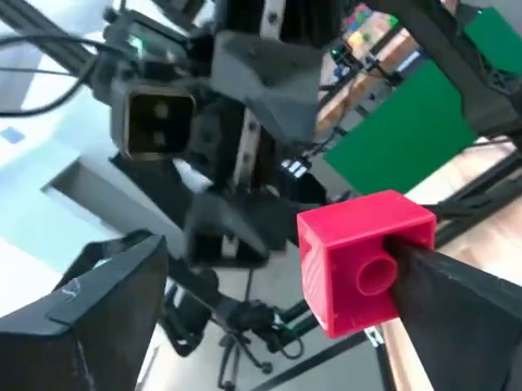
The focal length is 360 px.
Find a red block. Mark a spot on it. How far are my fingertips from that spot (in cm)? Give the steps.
Where the fingertips would meet: pixel (283, 253), depth ~ 10.9 cm
Red block: pixel (360, 261), depth ~ 9.5 cm
Forward = object depth - fingertip depth = 9.5 - 10.9 = -1.4 cm
Right of the fingertips ~ 2.0 cm
Down from the fingertips ~ 0.0 cm
Total distance = sqrt(forward**2 + right**2 + down**2) = sqrt((-1.4)**2 + 2.0**2 + 0.0**2) = 2.4 cm
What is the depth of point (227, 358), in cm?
247.7
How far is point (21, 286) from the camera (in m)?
3.289
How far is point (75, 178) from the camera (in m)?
4.413
